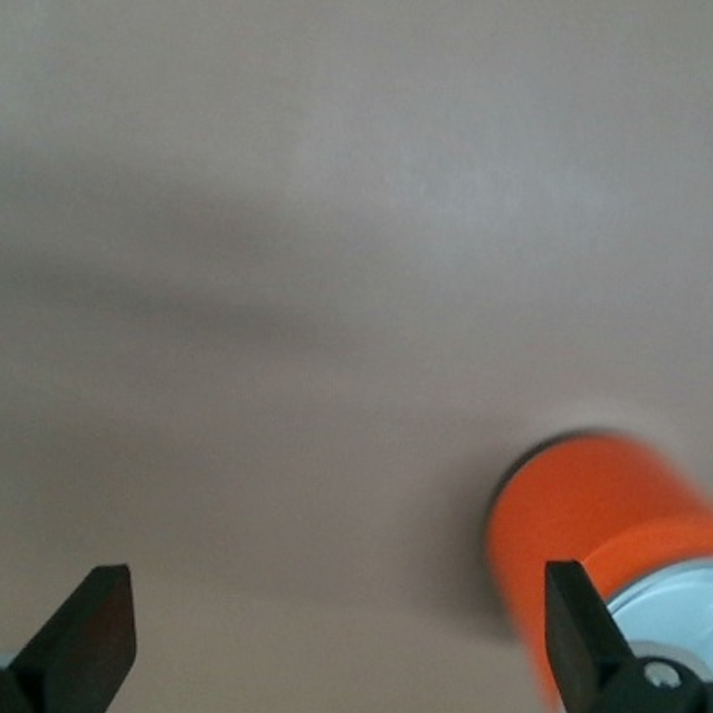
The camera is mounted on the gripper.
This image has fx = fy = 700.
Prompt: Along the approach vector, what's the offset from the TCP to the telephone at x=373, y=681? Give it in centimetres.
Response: not in view

Prompt: Locate a can with one point.
Response: x=616, y=541

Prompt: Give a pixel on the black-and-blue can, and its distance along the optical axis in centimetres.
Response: not in frame

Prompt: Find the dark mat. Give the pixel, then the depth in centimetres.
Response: no dark mat in view

